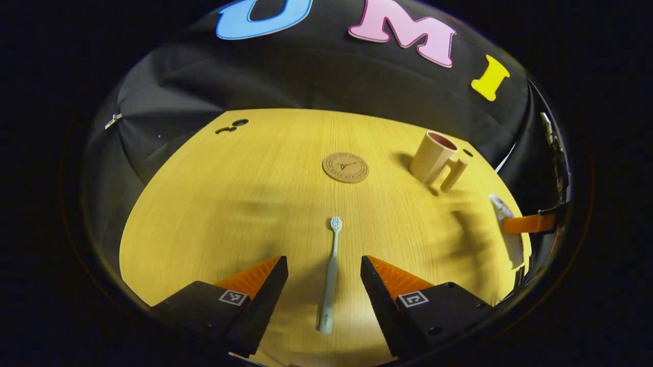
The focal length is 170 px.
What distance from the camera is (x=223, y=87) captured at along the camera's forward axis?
1.212 ft

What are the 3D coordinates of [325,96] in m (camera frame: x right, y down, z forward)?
(0.000, -0.337, 0.457)

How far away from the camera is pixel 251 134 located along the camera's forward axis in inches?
14.32

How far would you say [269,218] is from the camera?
20.9 centimetres

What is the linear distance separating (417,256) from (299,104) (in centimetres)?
57.4

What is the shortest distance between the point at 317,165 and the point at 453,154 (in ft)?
0.87

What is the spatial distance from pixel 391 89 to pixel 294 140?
37.2cm

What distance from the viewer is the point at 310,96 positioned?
1.499 feet

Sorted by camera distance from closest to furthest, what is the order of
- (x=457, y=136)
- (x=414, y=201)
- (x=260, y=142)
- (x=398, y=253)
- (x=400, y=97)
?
(x=398, y=253), (x=414, y=201), (x=260, y=142), (x=400, y=97), (x=457, y=136)

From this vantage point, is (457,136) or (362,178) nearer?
(362,178)

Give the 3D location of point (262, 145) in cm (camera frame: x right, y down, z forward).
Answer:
(-14.1, -10.7, 33.3)

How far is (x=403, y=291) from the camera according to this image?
0.249ft

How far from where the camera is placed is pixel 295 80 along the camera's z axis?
39.6cm

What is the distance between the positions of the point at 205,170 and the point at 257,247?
0.697 feet

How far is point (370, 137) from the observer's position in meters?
0.41

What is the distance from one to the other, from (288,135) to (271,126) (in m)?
0.08

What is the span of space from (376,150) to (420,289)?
0.34 m

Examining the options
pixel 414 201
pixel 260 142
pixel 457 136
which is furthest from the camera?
pixel 457 136

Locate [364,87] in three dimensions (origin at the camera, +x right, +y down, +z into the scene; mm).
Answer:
(122, -359, 415)

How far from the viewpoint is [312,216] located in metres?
0.22

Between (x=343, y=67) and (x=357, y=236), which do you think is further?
(x=343, y=67)

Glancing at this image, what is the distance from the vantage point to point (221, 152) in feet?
1.00

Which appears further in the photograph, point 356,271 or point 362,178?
point 362,178
